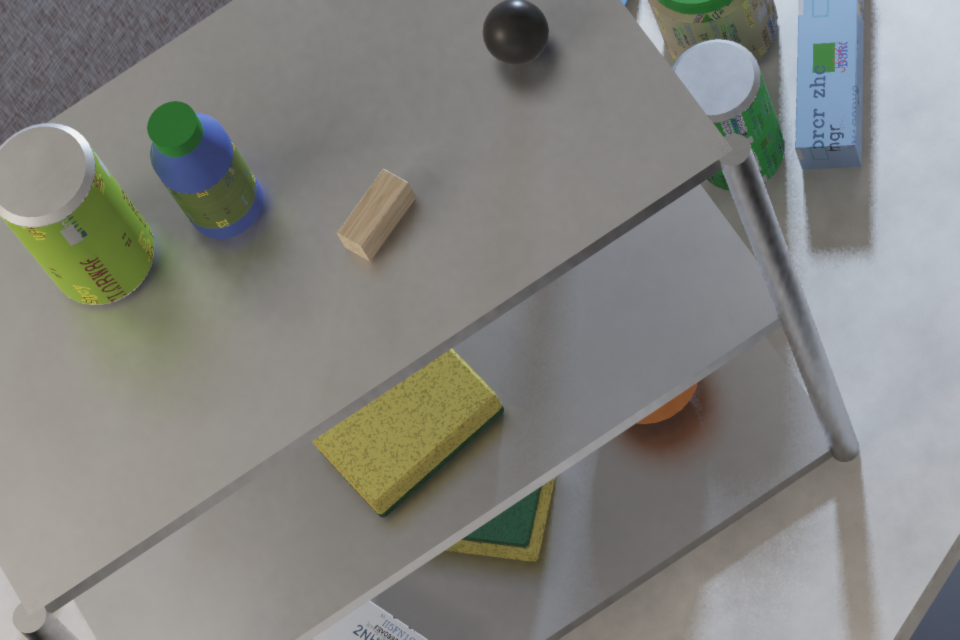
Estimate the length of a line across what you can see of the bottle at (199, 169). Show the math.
True size ~ 4.7 cm
Endpoints: (169, 190), (235, 146)
Size in the image = sqrt((235 - 169)**2 + (190 - 146)**2) = 79 px
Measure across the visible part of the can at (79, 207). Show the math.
True size ~ 6.4 cm
Endpoints: (26, 248), (115, 181)
Size in the image = sqrt((115 - 26)**2 + (248 - 181)**2) = 111 px
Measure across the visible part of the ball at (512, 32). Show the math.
True size ~ 3.9 cm
Endpoints: (483, 32), (548, 32)
Size in the image = 548 - 483 = 65 px
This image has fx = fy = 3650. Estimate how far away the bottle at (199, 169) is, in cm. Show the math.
Distance = focal length * true size / size in the image = 3650 * 4.7 / 79 = 217.2 cm
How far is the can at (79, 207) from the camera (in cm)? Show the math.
Distance = focal length * true size / size in the image = 3650 * 6.4 / 111 = 210.5 cm
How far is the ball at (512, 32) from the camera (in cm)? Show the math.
Distance = focal length * true size / size in the image = 3650 * 3.9 / 65 = 219.0 cm
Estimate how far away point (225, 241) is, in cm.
219.4
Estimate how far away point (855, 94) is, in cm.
264.4
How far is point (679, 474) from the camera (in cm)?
258.2
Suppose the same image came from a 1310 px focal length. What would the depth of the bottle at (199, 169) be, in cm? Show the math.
Distance = focal length * true size / size in the image = 1310 * 4.7 / 79 = 77.9 cm
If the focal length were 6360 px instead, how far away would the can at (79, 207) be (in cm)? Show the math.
Distance = focal length * true size / size in the image = 6360 * 6.4 / 111 = 366.7 cm
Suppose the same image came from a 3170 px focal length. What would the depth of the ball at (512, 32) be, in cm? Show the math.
Distance = focal length * true size / size in the image = 3170 * 3.9 / 65 = 190.2 cm
